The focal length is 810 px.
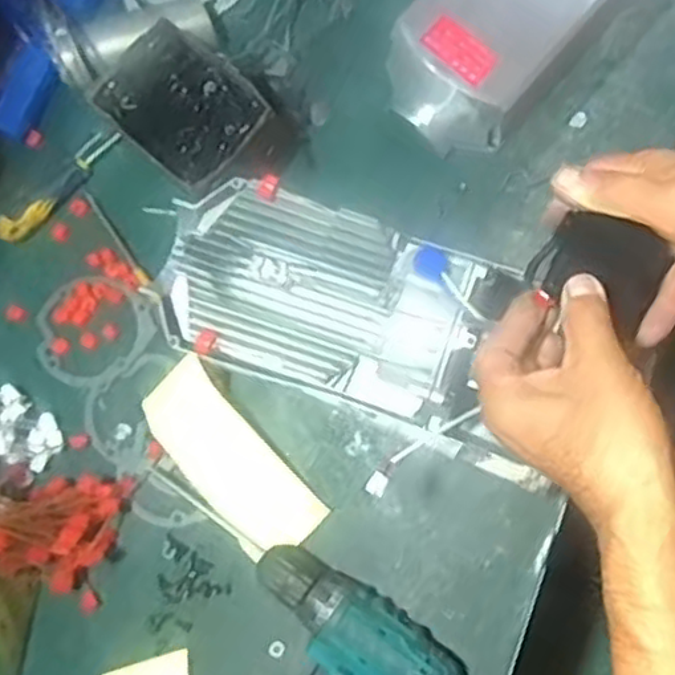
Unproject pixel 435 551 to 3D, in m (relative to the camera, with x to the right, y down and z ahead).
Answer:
(0.088, 0.183, 0.704)

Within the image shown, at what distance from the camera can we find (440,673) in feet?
2.150

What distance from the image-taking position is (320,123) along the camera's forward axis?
2.513ft

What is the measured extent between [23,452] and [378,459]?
30.3 centimetres

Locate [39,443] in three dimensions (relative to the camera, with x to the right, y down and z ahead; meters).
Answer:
(-0.250, 0.089, 0.763)

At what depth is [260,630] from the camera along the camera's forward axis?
73.4 cm

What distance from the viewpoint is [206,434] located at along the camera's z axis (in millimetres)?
721

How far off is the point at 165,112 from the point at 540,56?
13.28 inches

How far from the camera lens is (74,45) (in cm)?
73.7

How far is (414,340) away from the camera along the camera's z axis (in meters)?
0.549

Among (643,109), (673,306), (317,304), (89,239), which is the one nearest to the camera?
(673,306)

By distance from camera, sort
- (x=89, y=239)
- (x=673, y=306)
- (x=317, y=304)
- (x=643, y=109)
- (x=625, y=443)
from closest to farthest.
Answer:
1. (x=625, y=443)
2. (x=673, y=306)
3. (x=317, y=304)
4. (x=643, y=109)
5. (x=89, y=239)

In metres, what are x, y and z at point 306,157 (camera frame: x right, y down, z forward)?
(-0.025, -0.167, 0.754)

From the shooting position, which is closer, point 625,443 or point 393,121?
point 625,443

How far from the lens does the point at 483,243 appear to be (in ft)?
2.394

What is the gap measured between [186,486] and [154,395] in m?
0.082

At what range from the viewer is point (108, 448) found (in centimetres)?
76.3

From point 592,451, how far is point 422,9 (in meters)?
0.482

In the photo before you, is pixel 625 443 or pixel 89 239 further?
pixel 89 239

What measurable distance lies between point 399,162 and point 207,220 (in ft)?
0.685

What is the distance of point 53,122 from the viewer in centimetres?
81.0

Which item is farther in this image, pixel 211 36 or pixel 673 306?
pixel 211 36

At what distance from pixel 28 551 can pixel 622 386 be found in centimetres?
52.3
